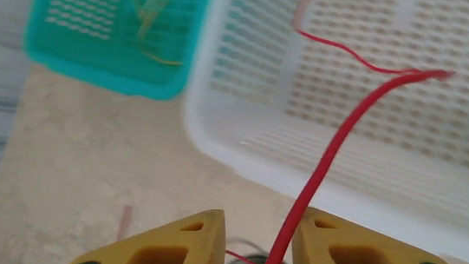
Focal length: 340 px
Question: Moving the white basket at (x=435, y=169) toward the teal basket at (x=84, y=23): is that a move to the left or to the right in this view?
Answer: left

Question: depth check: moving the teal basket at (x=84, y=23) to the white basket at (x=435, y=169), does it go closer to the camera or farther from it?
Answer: closer

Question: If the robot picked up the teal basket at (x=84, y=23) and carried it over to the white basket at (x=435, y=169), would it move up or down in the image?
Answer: down

